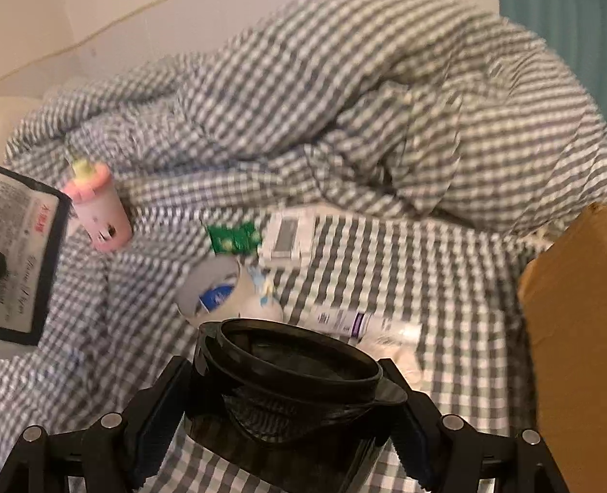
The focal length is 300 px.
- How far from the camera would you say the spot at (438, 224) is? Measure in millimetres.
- 378mm
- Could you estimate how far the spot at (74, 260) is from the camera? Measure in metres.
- 0.412m
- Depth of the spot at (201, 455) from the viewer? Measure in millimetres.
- 188mm
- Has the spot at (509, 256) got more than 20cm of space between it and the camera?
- yes
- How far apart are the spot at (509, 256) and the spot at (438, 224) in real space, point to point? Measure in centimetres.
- 10.9cm
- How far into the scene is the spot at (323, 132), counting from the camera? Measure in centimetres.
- 39.7cm
